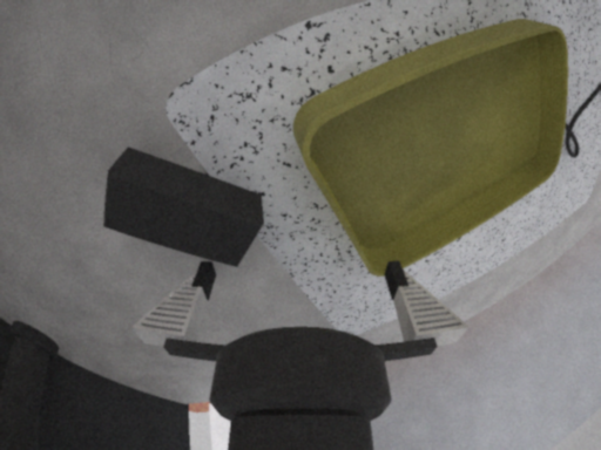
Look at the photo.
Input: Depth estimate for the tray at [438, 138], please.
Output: 13.4 centimetres
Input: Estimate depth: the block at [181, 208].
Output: 10.8 centimetres
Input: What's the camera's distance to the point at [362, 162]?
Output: 13.7 centimetres
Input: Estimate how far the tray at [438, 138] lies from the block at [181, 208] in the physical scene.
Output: 14.5 centimetres
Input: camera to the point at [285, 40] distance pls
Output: 9.2 centimetres
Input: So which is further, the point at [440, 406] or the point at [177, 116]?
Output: the point at [440, 406]
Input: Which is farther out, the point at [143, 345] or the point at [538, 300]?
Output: the point at [538, 300]
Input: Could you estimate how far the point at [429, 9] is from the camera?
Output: 8.5 centimetres
